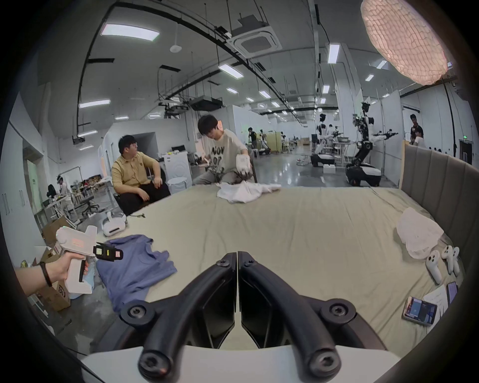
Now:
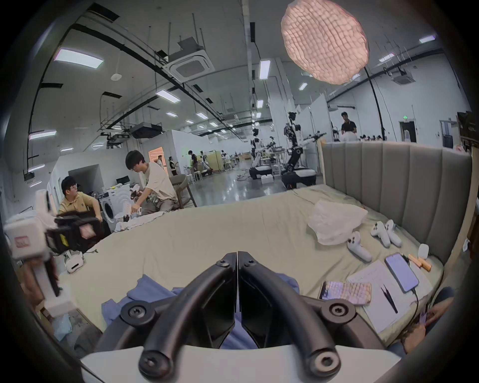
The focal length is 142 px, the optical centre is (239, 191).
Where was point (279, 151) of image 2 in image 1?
[344, 142]
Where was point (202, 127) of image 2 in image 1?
[263, 106]
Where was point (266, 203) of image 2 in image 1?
[347, 197]
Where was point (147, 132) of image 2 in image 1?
[207, 105]
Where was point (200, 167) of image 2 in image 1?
[259, 145]
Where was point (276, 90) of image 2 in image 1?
[344, 77]
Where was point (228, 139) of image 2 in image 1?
[287, 122]
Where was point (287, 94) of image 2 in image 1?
[355, 84]
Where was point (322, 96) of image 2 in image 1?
[397, 92]
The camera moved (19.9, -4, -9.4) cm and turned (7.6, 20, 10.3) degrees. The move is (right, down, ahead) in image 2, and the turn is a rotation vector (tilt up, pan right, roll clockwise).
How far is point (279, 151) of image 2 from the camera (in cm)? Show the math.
In image 1: (344, 142)
Lens distortion: too large to triangulate
Depth ≈ 407.7 cm
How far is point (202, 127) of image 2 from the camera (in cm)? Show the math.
In image 1: (263, 106)
Lens distortion: too large to triangulate
Depth ≈ 740.2 cm
